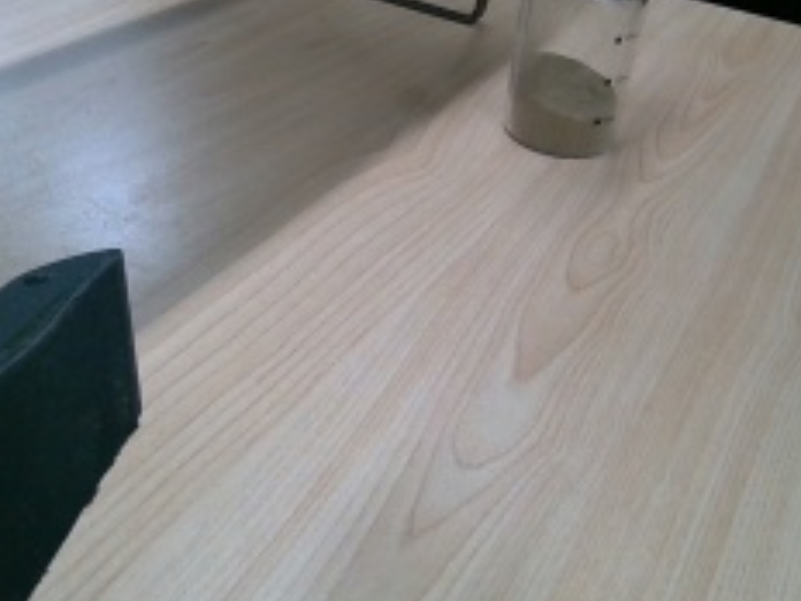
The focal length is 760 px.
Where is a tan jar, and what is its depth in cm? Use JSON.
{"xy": [585, 25], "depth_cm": 45.6}
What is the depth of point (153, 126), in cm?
49.2
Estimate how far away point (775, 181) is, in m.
0.490
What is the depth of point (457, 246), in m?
0.408
